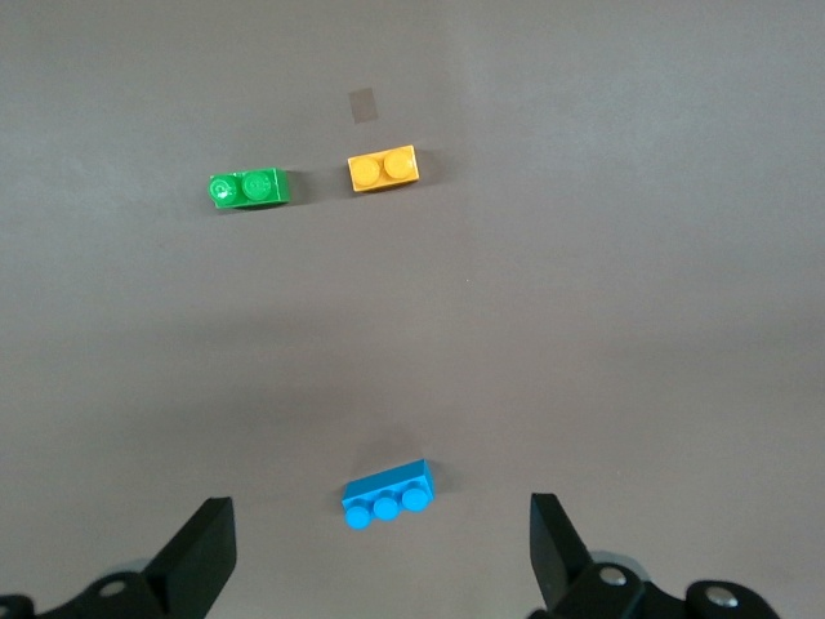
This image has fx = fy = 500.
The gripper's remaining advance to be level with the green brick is 31 centimetres.
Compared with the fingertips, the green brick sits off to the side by 14 centimetres left.
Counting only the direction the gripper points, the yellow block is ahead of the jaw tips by 31 centimetres.
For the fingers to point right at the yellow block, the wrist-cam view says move up.
